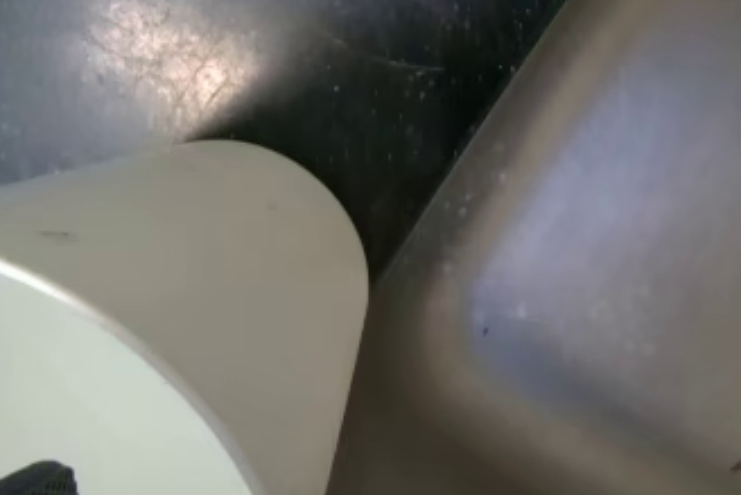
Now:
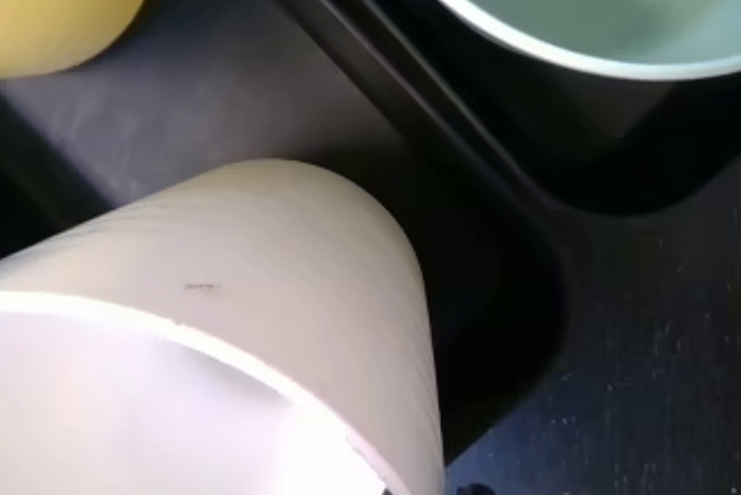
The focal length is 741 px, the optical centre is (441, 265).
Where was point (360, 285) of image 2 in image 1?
moved
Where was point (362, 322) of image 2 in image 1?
moved
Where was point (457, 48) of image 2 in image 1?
out of view
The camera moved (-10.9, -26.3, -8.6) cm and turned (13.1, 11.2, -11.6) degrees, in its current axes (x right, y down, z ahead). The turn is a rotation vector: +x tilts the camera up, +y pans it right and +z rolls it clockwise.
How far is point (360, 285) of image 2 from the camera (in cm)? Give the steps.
Match in image 1: it moved, so can't triangulate
Depth ≈ 11.3 cm
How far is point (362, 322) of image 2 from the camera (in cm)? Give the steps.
Match in image 1: it moved, so can't triangulate
Depth ≈ 10.0 cm
